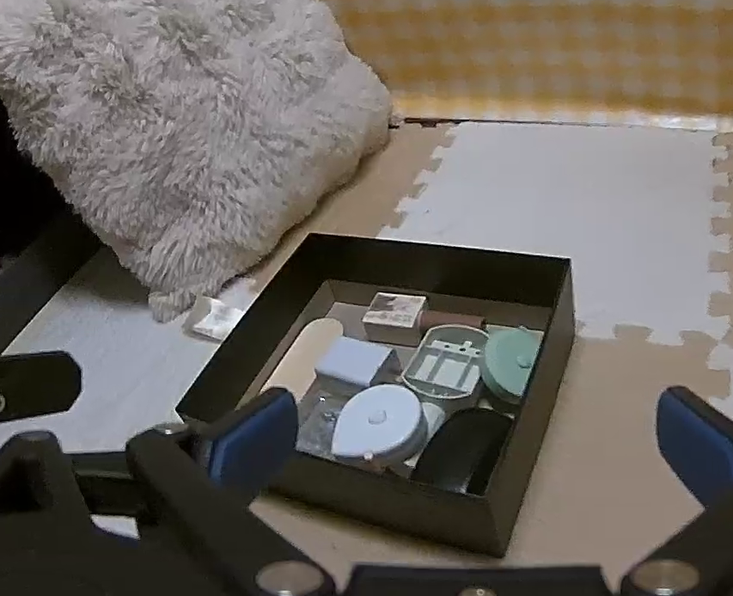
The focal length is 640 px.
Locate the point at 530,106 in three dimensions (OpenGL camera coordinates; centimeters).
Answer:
(17.4, 20.7, -65.3)

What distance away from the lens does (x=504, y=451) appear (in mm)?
295

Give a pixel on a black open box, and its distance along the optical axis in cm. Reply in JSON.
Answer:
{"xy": [510, 491], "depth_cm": 31.1}

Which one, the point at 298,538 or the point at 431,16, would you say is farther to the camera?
the point at 431,16

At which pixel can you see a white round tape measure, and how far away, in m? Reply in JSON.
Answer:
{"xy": [378, 420], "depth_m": 0.367}

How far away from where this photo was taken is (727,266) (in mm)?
428

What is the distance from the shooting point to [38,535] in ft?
0.211

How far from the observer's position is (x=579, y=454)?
35.5cm

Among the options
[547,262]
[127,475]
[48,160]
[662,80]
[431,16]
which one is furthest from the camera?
[431,16]

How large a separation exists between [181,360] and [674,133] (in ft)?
1.686

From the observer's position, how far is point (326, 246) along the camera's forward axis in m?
0.473

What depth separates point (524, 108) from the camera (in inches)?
25.88

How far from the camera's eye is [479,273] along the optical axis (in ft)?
1.386

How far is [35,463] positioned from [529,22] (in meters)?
0.598

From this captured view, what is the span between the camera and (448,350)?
417mm

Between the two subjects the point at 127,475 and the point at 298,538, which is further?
the point at 298,538

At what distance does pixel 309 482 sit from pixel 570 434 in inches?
6.14

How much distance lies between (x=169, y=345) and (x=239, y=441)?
0.431m

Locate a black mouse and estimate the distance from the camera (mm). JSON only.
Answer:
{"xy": [460, 456], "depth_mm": 345}

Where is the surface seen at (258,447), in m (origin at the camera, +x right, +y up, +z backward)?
(-0.022, -0.029, -0.123)
